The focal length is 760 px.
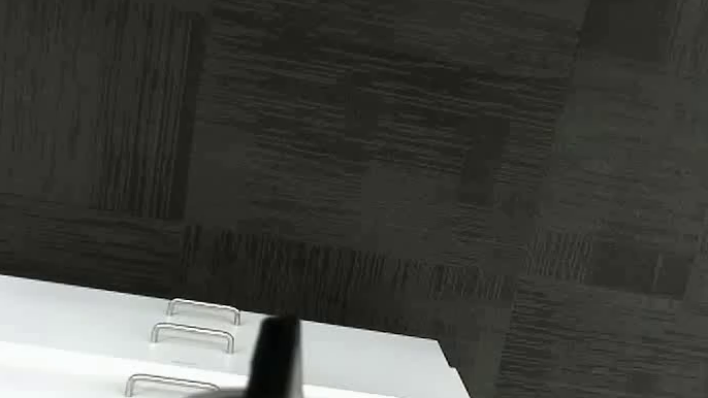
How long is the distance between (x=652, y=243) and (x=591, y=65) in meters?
0.368

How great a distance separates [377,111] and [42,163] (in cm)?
61.1

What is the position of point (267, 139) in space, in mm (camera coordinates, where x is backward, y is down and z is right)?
(-1394, -106, -156)

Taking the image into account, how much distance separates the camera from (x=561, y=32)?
4.535 ft

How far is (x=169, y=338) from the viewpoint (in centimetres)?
111.2

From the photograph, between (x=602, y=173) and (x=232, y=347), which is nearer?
(x=232, y=347)

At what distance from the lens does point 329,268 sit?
144.2cm

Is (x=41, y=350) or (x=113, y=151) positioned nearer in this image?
(x=41, y=350)

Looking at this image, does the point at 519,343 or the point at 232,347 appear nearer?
the point at 232,347

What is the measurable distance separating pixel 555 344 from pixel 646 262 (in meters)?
0.239

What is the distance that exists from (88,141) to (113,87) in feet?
0.357

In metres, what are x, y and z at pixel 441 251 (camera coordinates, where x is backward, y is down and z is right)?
(-1.445, 0.101, 0.167)

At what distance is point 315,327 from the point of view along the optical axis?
1.321 metres

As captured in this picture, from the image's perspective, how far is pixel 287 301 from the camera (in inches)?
57.11

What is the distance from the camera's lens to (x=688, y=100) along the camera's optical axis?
141.8 centimetres

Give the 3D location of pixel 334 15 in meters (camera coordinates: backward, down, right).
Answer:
(-1.360, -0.318, -0.033)

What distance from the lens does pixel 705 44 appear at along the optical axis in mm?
1402

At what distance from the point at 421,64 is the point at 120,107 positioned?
1.779ft

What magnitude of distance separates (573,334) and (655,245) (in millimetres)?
235

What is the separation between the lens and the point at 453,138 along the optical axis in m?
1.407

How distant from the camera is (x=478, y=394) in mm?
1499
